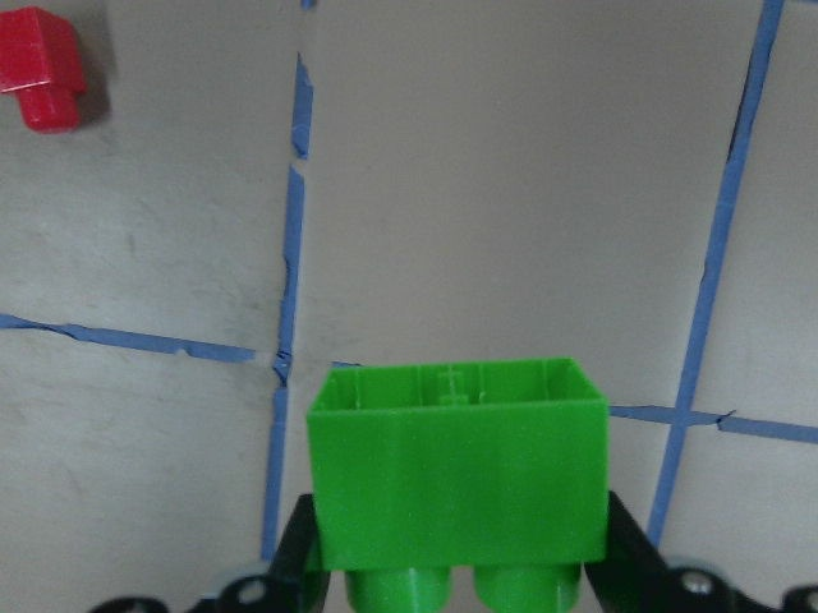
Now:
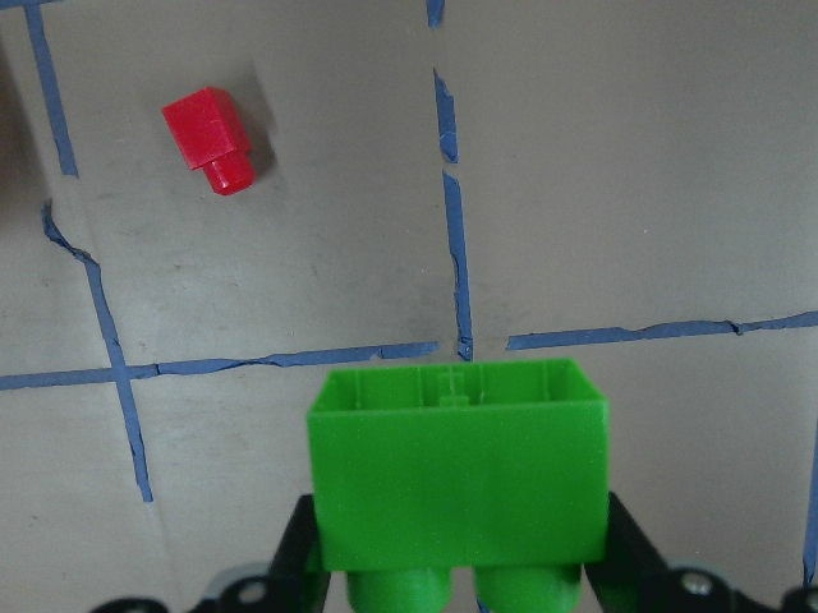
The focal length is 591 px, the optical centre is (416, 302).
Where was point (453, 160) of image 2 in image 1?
[302, 155]
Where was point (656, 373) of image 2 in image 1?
hidden
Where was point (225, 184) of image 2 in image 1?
[37, 118]
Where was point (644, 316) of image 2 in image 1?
hidden
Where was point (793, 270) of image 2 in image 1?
[643, 357]
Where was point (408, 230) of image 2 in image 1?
[241, 220]
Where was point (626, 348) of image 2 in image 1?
hidden
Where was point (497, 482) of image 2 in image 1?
moved
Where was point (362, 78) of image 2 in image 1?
[220, 43]
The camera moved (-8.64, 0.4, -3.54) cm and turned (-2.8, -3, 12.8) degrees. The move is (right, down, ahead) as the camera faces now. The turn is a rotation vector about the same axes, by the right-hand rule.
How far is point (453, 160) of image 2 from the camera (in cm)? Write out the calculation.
In image 1: (302, 155)
Lens distortion: small
Without the rotation = (302, 155) rotated by (2.8, 3, -12.8) degrees = (299, 152)
Parallax in x = 299 - 453 = -154 px
Pixels from centre = 299 - 416 = -117 px
Depth = (focal length * move right - pixels from centre * move ahead) / parallax = (591 * (-8.64) - (-117) * (-3.54)) / (-154) = (-5106.24 - 414.18) / (-154) = -5520.42 / (-154) = 35.8 cm
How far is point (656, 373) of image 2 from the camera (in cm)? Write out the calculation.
In image 1: hidden, so can't triangulate
Depth: about 39.3 cm
